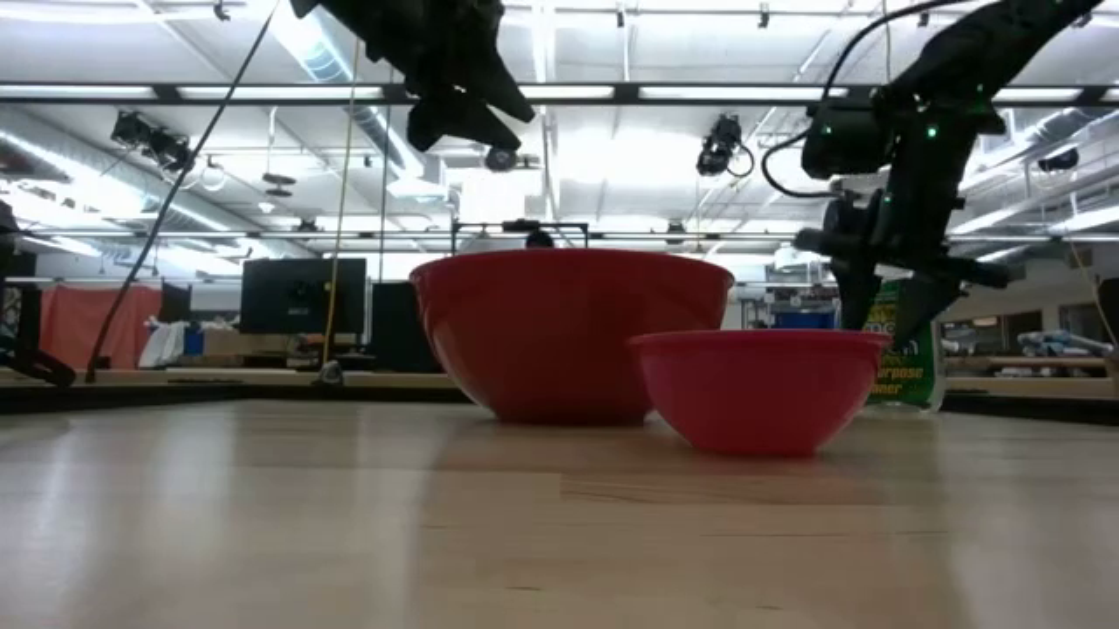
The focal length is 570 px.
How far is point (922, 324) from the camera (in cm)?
51.6
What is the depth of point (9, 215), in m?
0.421
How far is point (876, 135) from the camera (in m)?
0.508
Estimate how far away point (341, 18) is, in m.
0.465
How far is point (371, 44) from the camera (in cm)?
46.8
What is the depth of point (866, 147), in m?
0.509
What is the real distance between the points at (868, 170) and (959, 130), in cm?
7.8
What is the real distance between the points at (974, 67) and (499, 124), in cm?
39.2
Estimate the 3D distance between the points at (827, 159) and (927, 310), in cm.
16.4
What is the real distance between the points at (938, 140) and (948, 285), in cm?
12.9
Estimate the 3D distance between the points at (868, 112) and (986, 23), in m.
0.101
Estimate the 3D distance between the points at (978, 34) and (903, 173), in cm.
11.7
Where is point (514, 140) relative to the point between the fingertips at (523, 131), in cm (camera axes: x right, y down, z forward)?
-0.9, 0.2, 1.9
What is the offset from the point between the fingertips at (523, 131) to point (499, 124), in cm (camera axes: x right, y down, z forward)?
-2.3, -1.3, 2.0
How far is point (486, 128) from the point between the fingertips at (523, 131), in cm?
3.8
